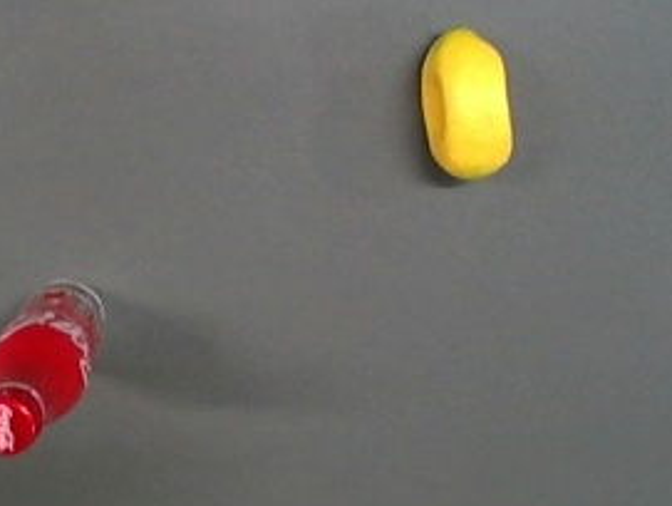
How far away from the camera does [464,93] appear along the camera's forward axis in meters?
0.545

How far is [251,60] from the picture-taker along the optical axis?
22.47 inches

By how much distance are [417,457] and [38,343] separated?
0.274 meters

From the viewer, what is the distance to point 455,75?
1.796ft

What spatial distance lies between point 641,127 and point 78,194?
1.134 feet

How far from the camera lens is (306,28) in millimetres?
572

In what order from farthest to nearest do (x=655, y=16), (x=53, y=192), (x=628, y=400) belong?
(x=628, y=400), (x=655, y=16), (x=53, y=192)

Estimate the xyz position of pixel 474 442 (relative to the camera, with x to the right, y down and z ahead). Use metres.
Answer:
(0.085, 0.120, 0.633)

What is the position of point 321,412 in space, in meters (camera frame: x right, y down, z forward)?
(-0.011, 0.101, 0.615)

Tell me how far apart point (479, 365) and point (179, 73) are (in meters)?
0.262

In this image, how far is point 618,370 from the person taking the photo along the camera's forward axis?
0.638 m

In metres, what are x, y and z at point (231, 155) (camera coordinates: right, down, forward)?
(-0.064, -0.060, 0.579)

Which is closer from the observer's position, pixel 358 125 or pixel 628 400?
pixel 358 125

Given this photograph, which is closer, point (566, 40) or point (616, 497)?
point (566, 40)

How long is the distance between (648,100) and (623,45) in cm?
3.7

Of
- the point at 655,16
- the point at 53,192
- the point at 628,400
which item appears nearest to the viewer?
the point at 53,192

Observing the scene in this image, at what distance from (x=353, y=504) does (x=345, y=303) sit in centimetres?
13.2

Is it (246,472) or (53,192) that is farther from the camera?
(246,472)

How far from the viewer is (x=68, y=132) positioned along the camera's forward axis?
22.11 inches

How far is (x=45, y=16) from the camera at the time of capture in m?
0.548

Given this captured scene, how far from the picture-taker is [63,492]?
1.968 feet

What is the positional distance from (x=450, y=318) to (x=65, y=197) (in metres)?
0.250

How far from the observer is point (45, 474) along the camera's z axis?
596 mm
